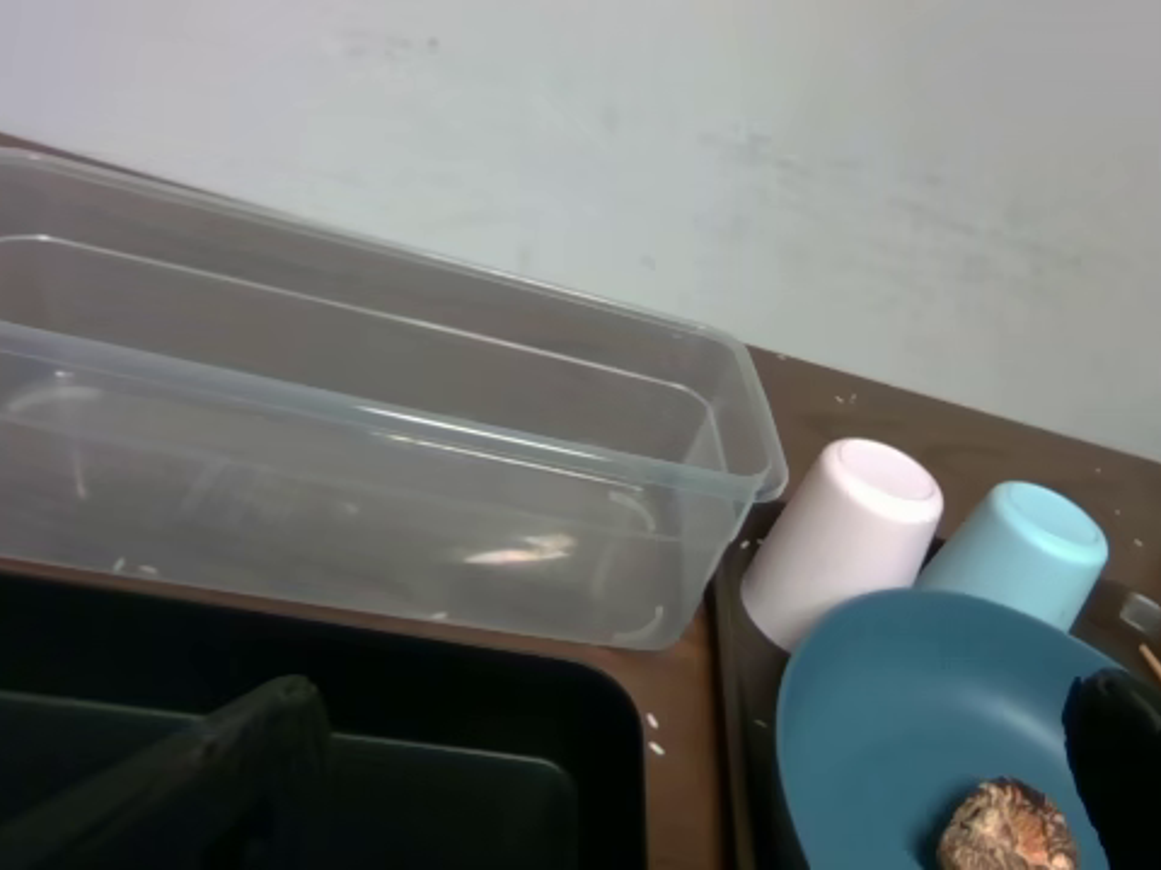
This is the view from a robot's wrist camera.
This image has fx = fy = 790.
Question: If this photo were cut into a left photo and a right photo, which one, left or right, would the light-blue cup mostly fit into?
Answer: Right.

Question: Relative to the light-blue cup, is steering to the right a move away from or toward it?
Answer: Toward.

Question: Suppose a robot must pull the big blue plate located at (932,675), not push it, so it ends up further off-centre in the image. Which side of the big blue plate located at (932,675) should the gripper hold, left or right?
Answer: Right.

